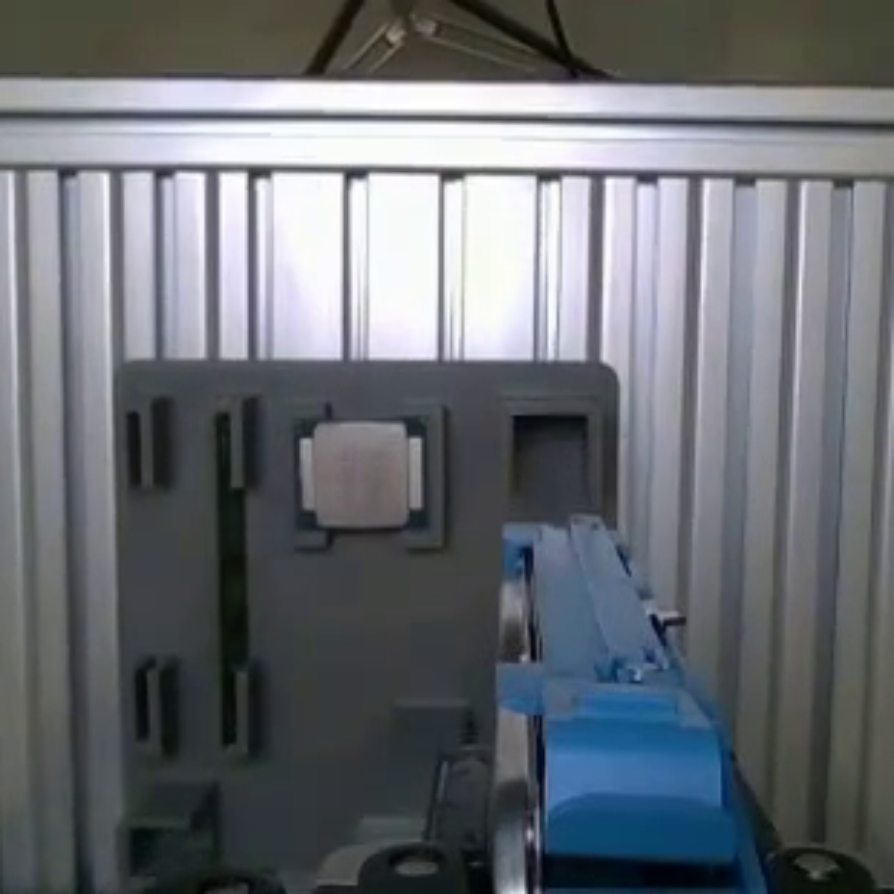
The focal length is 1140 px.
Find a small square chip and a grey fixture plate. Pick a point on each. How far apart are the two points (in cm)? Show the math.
Small square chip: pixel (364, 474), depth ≈ 45.0 cm
Grey fixture plate: pixel (200, 612), depth ≈ 47.1 cm
Difference across the image ≈ 9.1 cm
Depth difference = 47.1 - 45.0 = 2.1 cm
Distance = sqrt(difference across the image^2 + depth difference^2) = sqrt(9.1^2 + 2.1^2) = 9.3 cm
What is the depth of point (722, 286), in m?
0.463
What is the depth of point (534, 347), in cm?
46.6
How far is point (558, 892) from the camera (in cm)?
11.2
